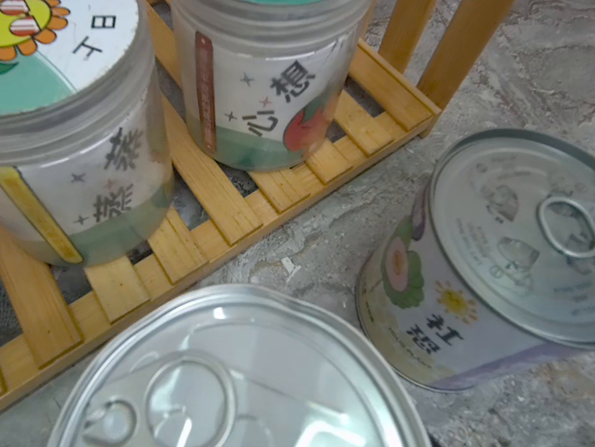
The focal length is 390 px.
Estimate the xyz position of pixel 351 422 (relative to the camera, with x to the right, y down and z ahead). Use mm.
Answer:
(10, 37, 80)

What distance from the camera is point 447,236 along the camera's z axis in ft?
0.43

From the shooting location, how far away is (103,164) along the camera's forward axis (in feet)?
0.40

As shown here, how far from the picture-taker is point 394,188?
23.8cm

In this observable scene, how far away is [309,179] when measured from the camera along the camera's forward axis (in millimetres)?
208

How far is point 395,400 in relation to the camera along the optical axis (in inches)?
3.28

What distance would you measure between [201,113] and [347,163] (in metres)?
0.08

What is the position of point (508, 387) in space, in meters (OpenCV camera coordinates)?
(0.094, 0.070, 0.197)

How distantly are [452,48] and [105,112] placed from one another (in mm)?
182

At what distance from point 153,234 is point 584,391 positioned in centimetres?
21.1

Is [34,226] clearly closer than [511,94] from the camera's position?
Yes

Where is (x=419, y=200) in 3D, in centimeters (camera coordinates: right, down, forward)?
(4.1, -0.8, 14.7)

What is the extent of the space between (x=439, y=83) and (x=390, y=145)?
43mm

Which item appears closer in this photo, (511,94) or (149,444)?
(149,444)

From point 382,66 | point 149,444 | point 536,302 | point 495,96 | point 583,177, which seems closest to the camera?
point 149,444

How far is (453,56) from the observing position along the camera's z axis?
0.721ft

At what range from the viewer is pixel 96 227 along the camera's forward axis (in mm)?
144

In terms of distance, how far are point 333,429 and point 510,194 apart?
10.1cm

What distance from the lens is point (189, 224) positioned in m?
0.20

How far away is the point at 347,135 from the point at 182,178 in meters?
0.09

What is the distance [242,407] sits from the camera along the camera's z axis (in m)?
0.08

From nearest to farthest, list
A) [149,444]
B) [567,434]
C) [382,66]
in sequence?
[149,444] < [567,434] < [382,66]

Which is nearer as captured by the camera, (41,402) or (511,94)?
(41,402)
